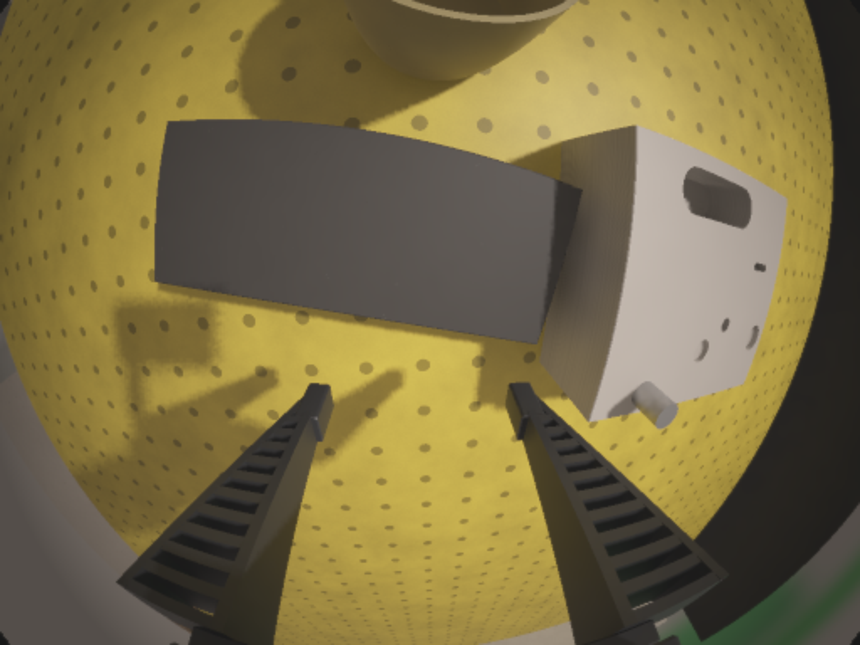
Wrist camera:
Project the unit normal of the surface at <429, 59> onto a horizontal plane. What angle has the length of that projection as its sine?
Roughly 86 deg.
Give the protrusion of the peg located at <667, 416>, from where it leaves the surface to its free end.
Roughly 21 mm.
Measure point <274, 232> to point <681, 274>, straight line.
Roughly 177 mm.
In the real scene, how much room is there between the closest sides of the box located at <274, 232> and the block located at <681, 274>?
Roughly 4 mm.
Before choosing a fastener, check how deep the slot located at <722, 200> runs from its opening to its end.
Roughly 34 mm.
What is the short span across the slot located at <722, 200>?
Roughly 22 mm.
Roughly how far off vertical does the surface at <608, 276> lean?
Roughly 0 deg.
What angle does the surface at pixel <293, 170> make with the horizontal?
Roughly 0 deg.
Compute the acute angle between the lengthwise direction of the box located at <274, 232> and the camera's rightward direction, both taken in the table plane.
Roughly 12 deg.
